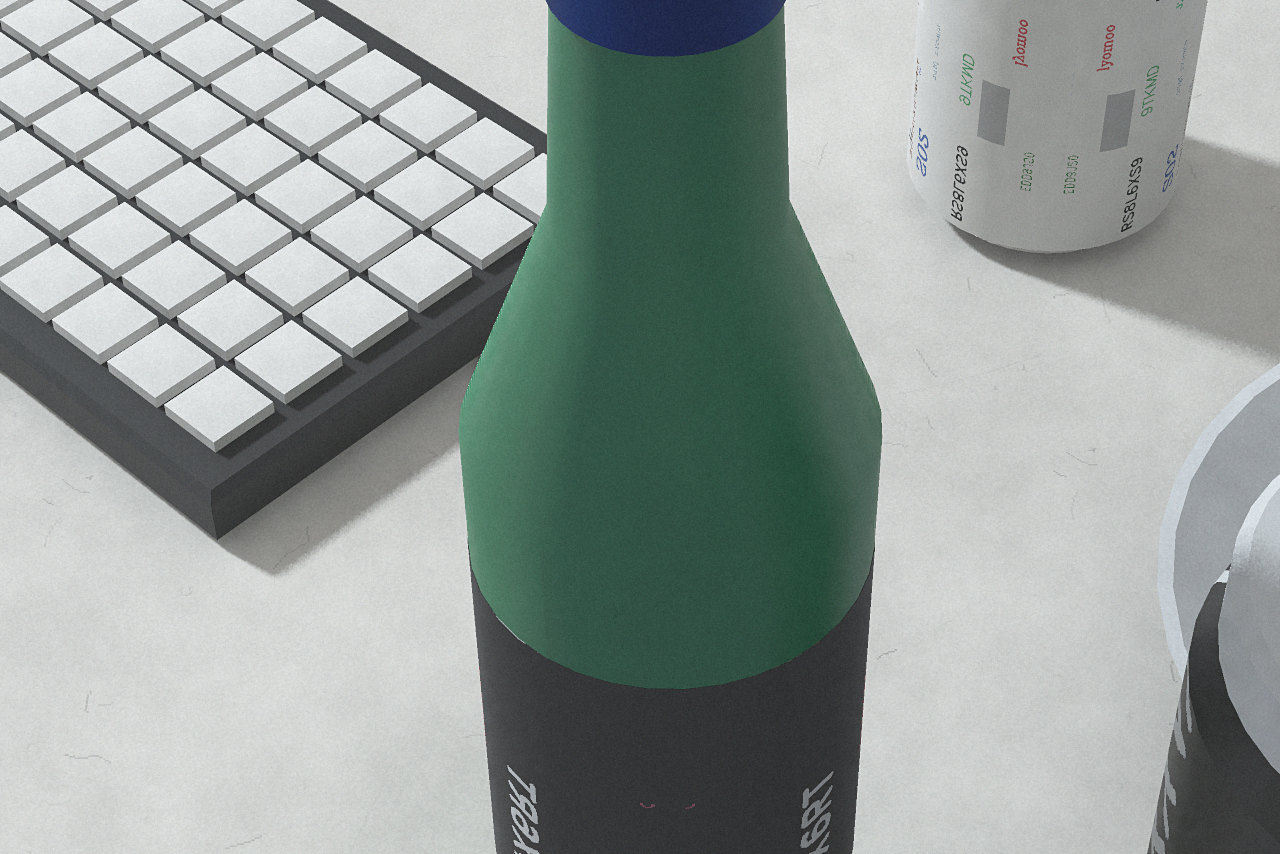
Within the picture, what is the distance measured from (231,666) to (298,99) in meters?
0.16

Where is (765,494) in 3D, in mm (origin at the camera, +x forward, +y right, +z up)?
(352, 17, -9)

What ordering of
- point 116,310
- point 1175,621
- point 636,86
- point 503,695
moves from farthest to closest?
point 116,310 > point 1175,621 > point 503,695 > point 636,86

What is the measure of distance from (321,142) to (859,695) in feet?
0.84

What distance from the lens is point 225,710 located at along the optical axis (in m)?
0.52

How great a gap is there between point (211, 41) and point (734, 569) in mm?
325

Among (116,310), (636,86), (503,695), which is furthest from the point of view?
(116,310)

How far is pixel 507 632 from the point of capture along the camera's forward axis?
380mm

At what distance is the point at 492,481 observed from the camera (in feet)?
1.19

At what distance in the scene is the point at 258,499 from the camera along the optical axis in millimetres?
548

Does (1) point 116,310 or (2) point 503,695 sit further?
(1) point 116,310

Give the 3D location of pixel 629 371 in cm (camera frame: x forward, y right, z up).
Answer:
(34.2, -0.1, 0.7)

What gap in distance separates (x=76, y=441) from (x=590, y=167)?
0.27 meters

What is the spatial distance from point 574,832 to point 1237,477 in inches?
7.38

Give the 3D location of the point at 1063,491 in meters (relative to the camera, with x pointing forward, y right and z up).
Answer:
(0.553, 0.088, -0.013)

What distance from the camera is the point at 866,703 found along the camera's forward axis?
1.689 ft

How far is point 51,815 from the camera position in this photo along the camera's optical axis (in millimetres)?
499

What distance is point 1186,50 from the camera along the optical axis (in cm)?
57.2

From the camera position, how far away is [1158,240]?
0.61 meters

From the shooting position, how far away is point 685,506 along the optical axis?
350 millimetres

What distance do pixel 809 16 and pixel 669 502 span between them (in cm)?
34.1

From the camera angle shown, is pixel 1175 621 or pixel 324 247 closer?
pixel 1175 621

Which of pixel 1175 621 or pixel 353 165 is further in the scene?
pixel 353 165
